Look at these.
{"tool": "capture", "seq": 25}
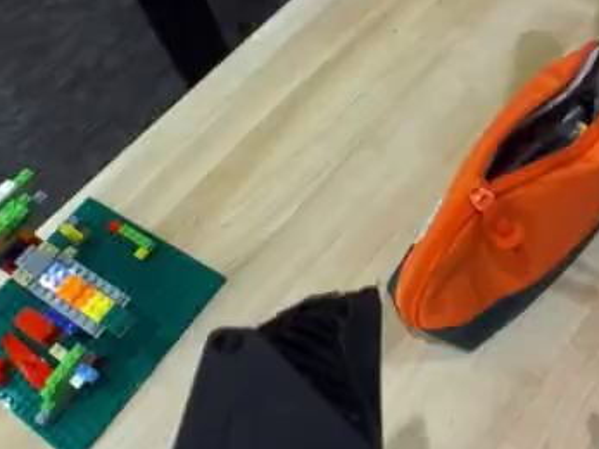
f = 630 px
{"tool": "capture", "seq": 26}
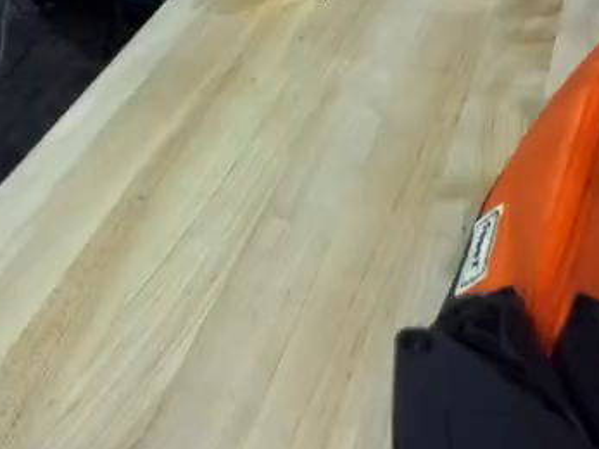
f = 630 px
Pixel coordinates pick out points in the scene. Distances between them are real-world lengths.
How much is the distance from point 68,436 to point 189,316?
7.3 cm

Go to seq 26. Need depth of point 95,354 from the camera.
31.4 cm

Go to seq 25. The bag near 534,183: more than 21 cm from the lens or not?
yes

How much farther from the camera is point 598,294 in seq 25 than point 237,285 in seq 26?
7.9 cm

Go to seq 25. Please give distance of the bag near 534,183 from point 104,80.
193.2 cm

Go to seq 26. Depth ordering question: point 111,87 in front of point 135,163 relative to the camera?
no

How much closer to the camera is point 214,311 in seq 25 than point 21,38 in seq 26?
203.8 cm

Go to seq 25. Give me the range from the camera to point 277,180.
52.9 cm

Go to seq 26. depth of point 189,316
31.6 cm

